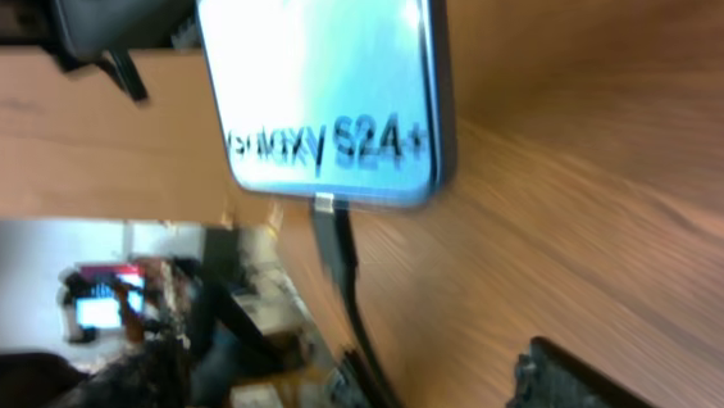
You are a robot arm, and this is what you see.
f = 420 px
What's the range from the camera to pixel (x=360, y=363)?
Answer: Close to 58.9cm.
Estimate the distance between the camera and pixel (x=609, y=144).
Answer: It's about 30.7cm away.
i need the depth for pixel (x=493, y=353)
Answer: It's about 39.1cm away.
Estimate the camera's range to pixel (x=46, y=187).
Answer: I'd say 70.6cm.
Based on this photo, what's the distance between pixel (x=360, y=363) and pixel (x=609, y=144)?
Answer: Best guess: 43.2cm.
170cm: is pixel (x=64, y=131) farther than that from the camera?
Answer: No
What's the camera's distance to pixel (x=464, y=352)?
Answer: That's 42.4cm.
quick q: pixel (x=12, y=312) under 600cm from the cam?
Answer: Yes
